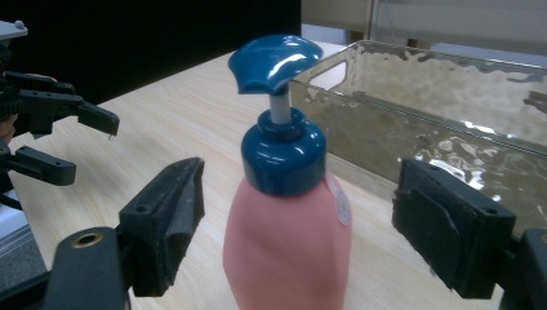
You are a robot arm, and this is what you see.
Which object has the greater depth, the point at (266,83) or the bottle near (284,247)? the bottle near (284,247)
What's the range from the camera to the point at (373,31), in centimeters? 167.8 cm
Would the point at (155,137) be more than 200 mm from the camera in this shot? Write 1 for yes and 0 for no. 1
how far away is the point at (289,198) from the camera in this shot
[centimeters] 12.0 cm
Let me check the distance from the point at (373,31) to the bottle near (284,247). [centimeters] 183.8 cm
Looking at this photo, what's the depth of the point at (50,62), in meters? 0.791 m
